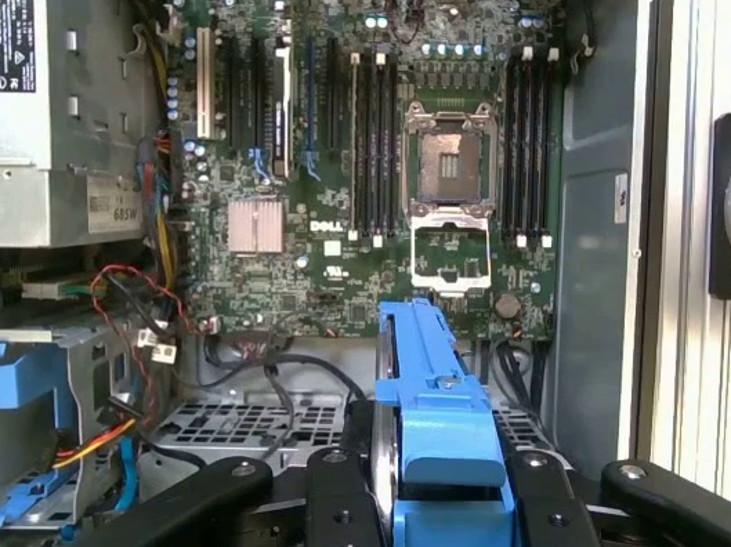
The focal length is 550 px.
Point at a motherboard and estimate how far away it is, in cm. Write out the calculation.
Pixel: (365, 129)
Edge pixels: (178, 145), (559, 151)
Size in the image = sqrt((559 - 178)**2 + (151 - 145)**2) = 381 px
Physical size ~ 31.3 cm
Depth = focal length * physical size / size in the image = 550 * 31.3 / 381 = 45.2 cm
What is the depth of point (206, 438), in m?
0.409
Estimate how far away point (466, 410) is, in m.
0.108
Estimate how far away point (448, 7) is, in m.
0.437
